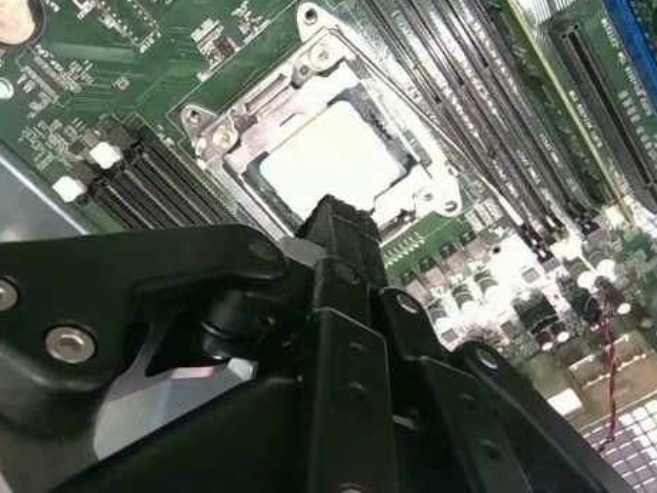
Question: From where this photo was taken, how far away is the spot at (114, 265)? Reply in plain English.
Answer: In camera coordinates, the spot at (114, 265) has a depth of 8.8 centimeters.

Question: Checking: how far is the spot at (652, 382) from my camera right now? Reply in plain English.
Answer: The depth of the spot at (652, 382) is 25.7 centimeters.

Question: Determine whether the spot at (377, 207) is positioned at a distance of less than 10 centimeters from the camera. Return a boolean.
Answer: False

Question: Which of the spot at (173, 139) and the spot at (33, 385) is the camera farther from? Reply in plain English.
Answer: Between the spot at (33, 385) and the spot at (173, 139), the one that lies farther from the camera is the spot at (173, 139).

